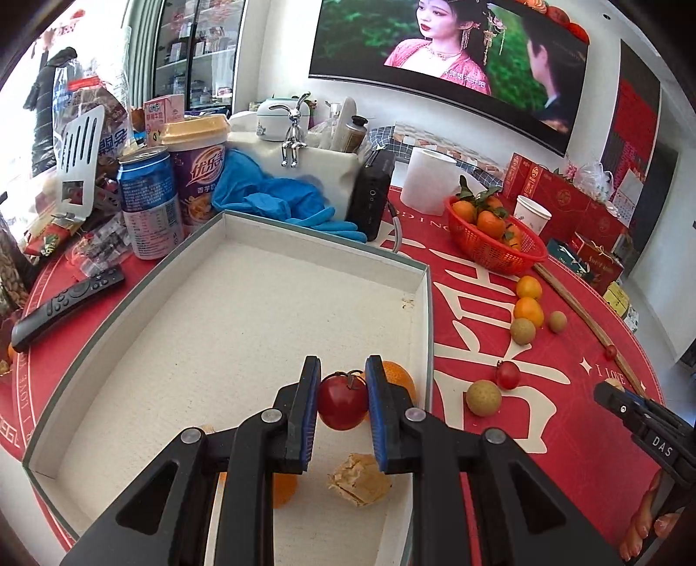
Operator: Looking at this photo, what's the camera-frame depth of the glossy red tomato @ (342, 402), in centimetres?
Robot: 9.9 centimetres.
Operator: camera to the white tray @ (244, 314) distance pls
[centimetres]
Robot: 19.5 centimetres.
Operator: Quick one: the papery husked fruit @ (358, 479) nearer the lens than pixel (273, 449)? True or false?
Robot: False.
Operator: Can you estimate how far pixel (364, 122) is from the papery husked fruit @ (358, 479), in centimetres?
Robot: 29.3 centimetres.
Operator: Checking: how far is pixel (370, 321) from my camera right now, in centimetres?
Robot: 21.1 centimetres.
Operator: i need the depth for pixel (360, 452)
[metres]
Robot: 0.135 metres.
